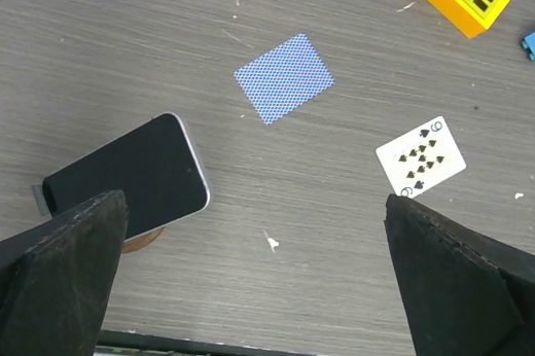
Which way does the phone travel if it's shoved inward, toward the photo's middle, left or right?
right

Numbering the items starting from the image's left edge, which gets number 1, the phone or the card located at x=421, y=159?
the phone

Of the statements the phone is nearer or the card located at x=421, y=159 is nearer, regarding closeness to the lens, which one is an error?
the card is nearer

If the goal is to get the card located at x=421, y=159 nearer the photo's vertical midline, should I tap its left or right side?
right

